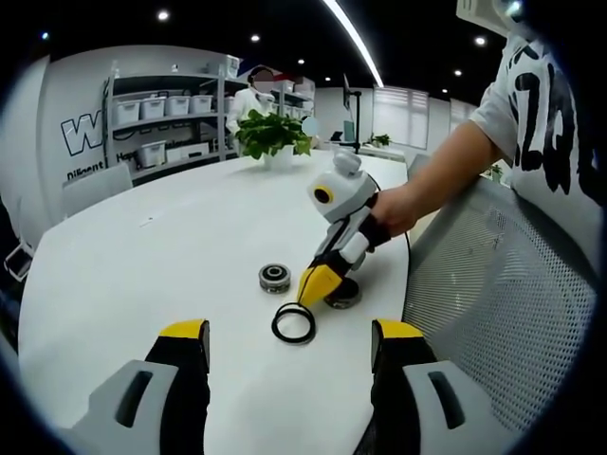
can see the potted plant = Y
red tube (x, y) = Not visible
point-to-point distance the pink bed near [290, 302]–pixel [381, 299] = Not in view
